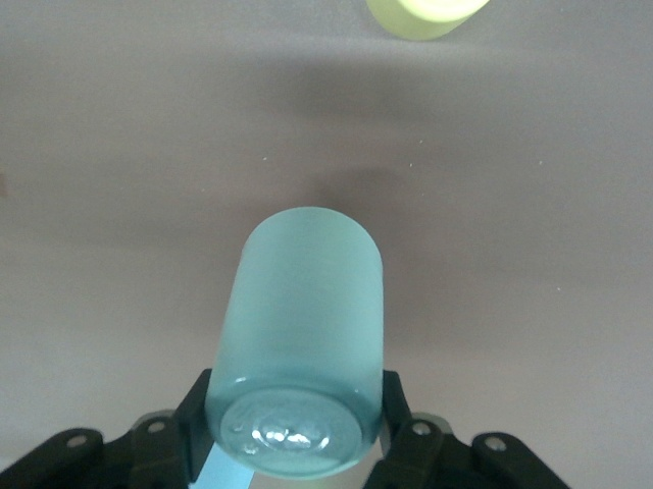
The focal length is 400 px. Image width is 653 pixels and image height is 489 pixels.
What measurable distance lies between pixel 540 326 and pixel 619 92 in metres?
0.20

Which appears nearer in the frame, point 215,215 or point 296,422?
point 296,422

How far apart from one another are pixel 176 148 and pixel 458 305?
271 millimetres

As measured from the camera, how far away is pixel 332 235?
0.522 ft

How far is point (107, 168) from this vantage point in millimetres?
313

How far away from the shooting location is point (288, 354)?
0.11 meters

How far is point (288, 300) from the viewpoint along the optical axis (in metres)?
0.13

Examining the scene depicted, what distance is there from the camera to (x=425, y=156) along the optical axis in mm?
291

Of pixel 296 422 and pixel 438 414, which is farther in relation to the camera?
pixel 438 414

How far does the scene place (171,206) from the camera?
1.067ft

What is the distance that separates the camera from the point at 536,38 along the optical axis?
0.25 m

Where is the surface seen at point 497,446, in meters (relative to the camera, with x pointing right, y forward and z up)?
(0.044, 0.102, -0.052)

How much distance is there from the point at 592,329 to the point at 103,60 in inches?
17.90

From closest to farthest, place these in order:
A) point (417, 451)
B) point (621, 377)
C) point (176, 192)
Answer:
point (417, 451) < point (176, 192) < point (621, 377)

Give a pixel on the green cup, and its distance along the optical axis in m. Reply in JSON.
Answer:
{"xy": [301, 326], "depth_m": 0.120}

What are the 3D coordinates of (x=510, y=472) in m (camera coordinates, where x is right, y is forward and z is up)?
(0.043, 0.093, -0.054)

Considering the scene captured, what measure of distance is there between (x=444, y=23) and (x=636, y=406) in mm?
427

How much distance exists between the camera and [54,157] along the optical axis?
312mm
